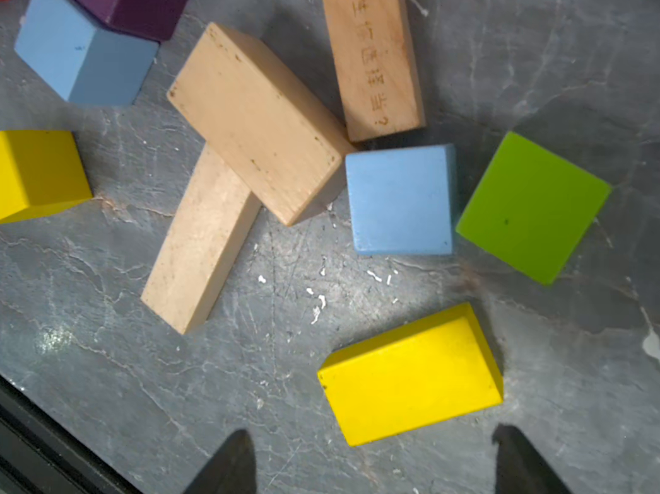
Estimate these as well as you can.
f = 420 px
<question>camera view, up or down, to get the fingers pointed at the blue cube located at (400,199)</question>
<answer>up</answer>
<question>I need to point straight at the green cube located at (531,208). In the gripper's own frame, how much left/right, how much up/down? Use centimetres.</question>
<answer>right: 4.2, then up: 3.7</answer>
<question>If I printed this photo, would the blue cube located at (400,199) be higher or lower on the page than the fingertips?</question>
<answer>higher</answer>
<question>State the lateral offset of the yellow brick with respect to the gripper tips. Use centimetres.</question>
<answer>right: 1.2</answer>
